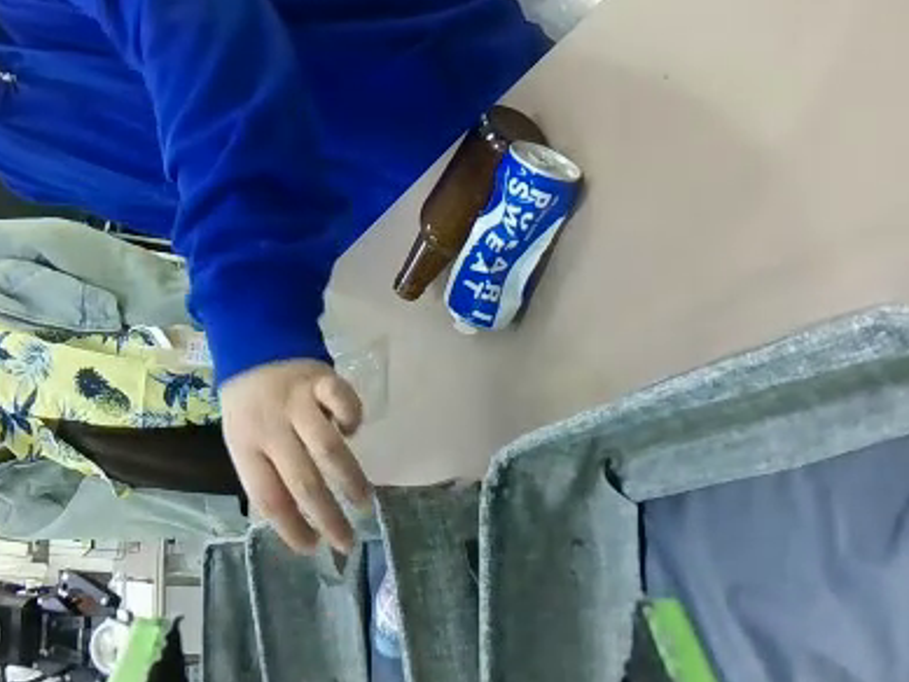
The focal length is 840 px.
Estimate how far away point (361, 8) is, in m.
0.787
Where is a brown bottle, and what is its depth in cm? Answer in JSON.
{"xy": [454, 204], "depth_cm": 61.8}
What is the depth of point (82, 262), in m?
1.230
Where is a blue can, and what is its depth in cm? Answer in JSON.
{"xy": [538, 183], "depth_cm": 53.0}
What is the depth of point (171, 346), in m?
1.211
